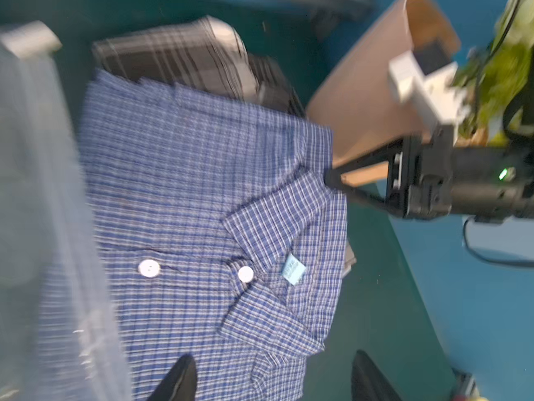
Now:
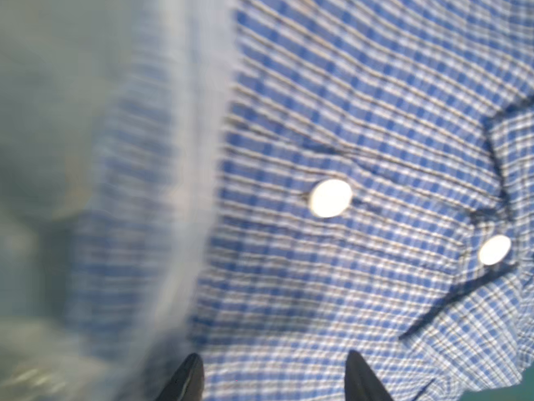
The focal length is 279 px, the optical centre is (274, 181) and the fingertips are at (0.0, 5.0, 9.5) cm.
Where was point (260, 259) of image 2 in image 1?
[123, 301]
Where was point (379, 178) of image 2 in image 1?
[172, 255]
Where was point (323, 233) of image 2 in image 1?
[151, 283]
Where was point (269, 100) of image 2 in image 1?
[112, 238]
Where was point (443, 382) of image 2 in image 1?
[264, 356]
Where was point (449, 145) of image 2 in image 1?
[206, 233]
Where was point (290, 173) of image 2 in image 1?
[127, 261]
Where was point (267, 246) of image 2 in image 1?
[124, 295]
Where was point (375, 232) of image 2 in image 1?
[179, 278]
